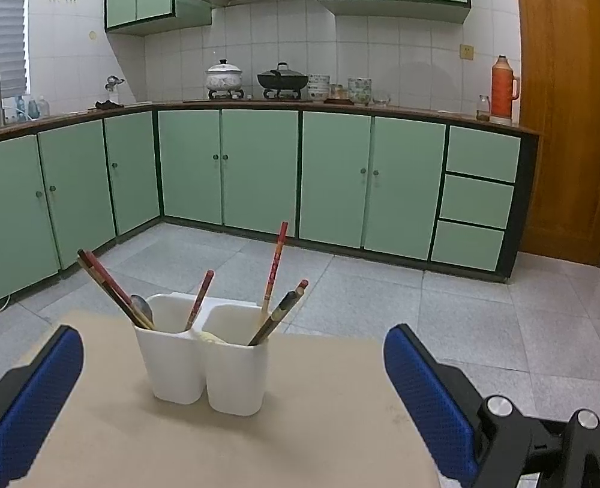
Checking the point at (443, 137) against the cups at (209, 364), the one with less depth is the cups at (209, 364).
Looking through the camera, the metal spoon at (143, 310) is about 39 cm away.
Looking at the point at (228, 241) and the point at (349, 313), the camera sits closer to the point at (349, 313).
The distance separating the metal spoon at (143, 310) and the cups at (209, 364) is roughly 10 cm.
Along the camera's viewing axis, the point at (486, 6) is 165 cm out.
